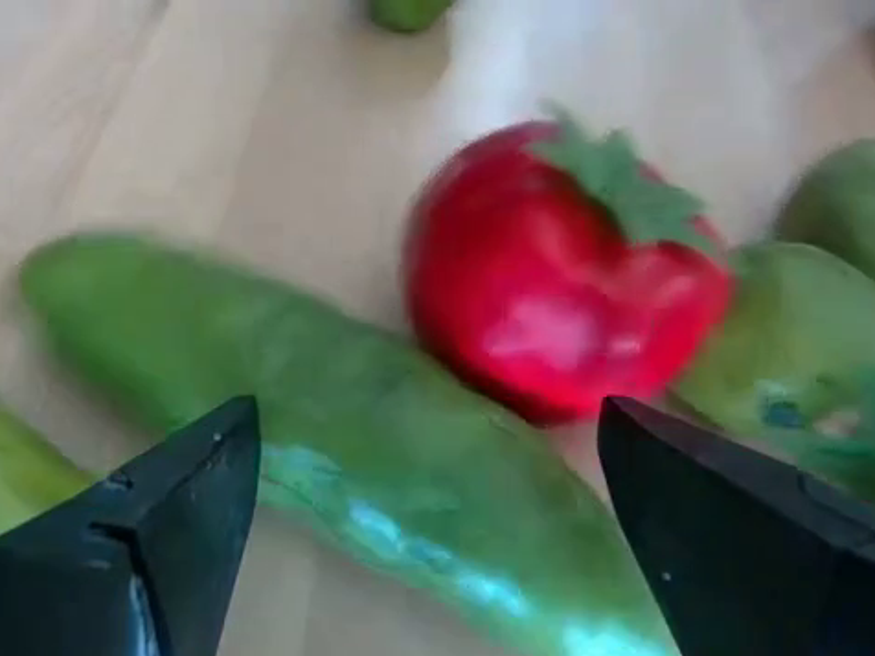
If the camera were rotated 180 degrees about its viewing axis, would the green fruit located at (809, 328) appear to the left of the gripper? yes
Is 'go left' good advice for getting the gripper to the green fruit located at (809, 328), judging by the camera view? no
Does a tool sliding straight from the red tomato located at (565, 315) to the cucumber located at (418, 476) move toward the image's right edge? no
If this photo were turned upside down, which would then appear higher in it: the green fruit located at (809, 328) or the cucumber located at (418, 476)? the cucumber
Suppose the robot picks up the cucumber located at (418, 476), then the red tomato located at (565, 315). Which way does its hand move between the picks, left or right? right
